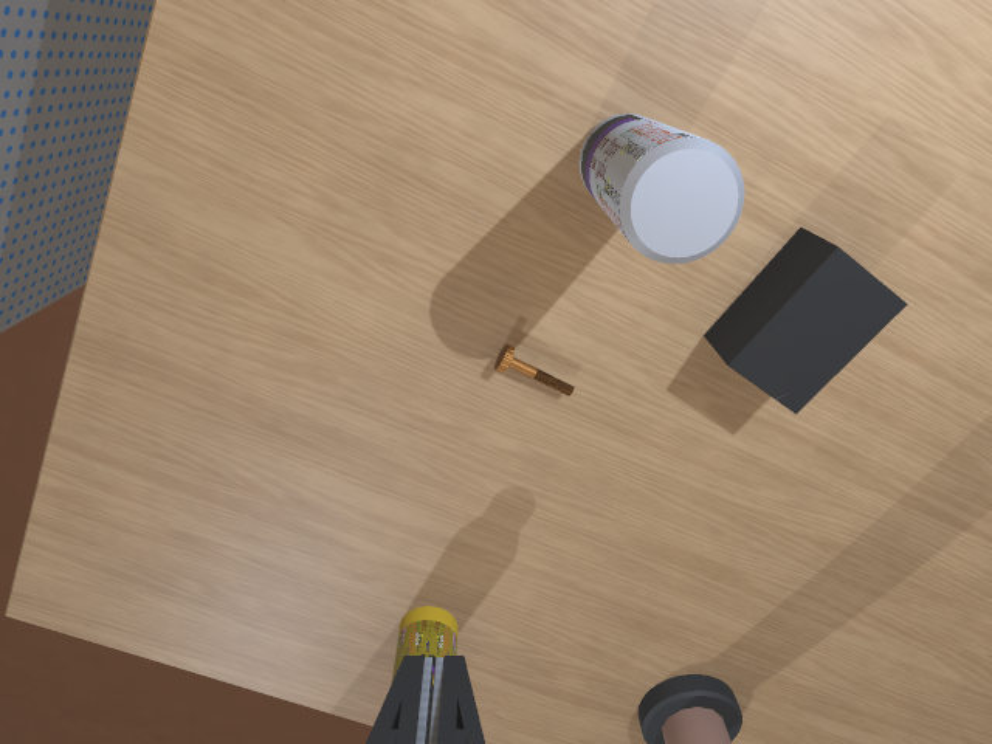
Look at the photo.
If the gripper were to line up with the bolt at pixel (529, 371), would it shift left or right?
right
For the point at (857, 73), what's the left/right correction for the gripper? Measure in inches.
8.8 in to the right
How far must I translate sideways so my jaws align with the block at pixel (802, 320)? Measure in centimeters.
19.6 cm to the right
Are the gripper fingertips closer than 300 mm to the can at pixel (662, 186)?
yes
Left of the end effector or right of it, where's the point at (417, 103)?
left
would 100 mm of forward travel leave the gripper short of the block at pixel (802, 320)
yes
